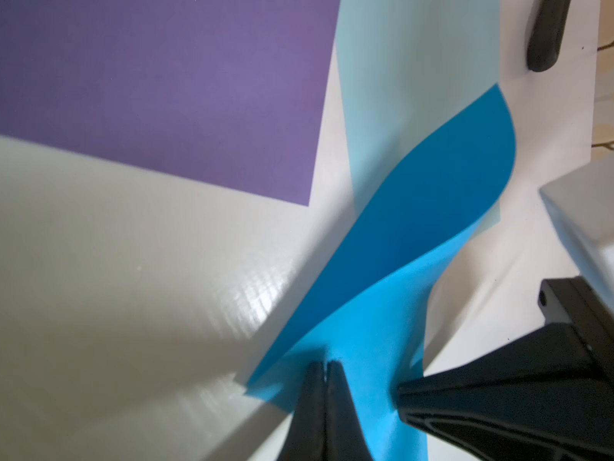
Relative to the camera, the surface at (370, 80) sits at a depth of 9.9 centimeters.
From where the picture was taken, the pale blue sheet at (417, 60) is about 11.3 centimeters away.
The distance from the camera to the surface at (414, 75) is 11.3 centimeters.
